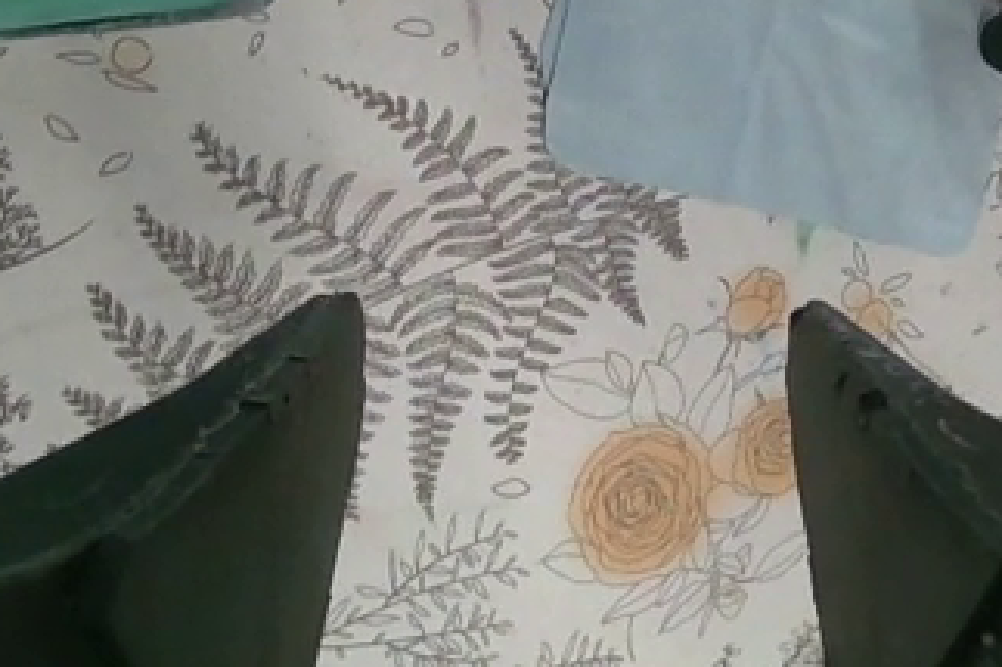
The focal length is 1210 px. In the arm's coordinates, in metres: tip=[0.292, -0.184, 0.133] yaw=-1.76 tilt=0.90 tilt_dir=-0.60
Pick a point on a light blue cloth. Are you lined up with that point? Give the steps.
Light blue cloth: at (749, 63)
Going straight down, the gripper lands at: (318, 223)
Gap right in the picture ≈ 0.107 m
Gap up in the picture ≈ 0.036 m
Picture right, in the arm's axes = (cos(yaw), sin(yaw)) = (cos(-1.76), sin(-1.76)) = (-0.188, -0.982)
Picture up, in the arm's axes = (-sin(yaw), cos(yaw)) = (0.982, -0.188)
Move = gap right × picture right + gap up × picture up = 0.107 × (-0.188, -0.982) + 0.036 × (0.982, -0.188) = (0.015, -0.112) m
New position = tip + move = (0.292, -0.184) + (0.015, -0.112) = (0.307, -0.296) m
Length of the move = √(0.015² + (-0.112)²) = 0.113 m
Lined up (within 0.02 m)? 0.113 ≥ 0.02, so no
